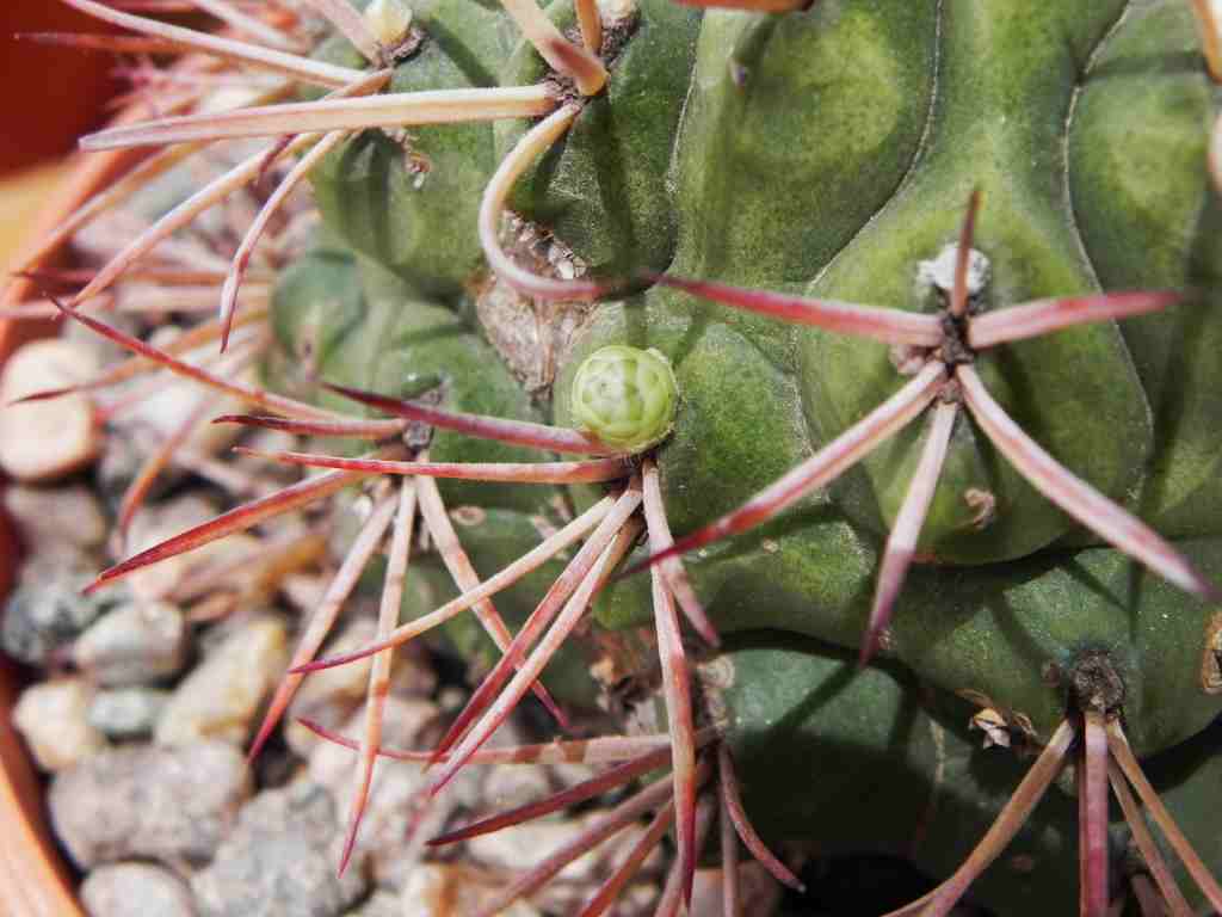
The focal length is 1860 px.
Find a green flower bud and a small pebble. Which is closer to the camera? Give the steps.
Green flower bud: pixel (625, 397), depth ≈ 10.1 cm
Small pebble: pixel (148, 804), depth ≈ 14.0 cm
Depths: 10.1 < 14.0
Answer: green flower bud
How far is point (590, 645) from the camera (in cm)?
12.5
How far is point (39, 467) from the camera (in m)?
0.162
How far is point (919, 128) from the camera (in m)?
0.096
